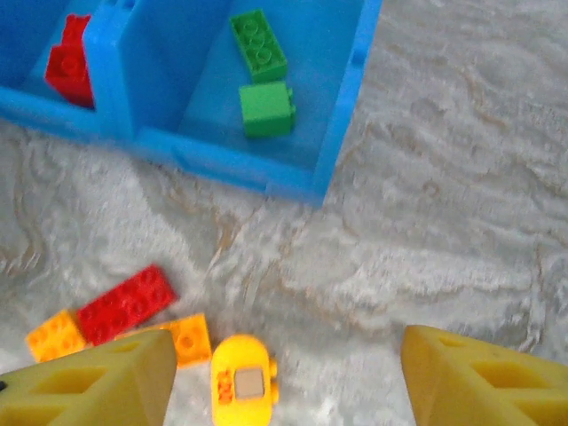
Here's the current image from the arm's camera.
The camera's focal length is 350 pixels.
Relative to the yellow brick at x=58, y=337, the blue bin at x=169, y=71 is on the right in the image.
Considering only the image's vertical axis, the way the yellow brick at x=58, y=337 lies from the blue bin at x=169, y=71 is down.
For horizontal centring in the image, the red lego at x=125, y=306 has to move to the right.
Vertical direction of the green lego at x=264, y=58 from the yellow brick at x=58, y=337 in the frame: up
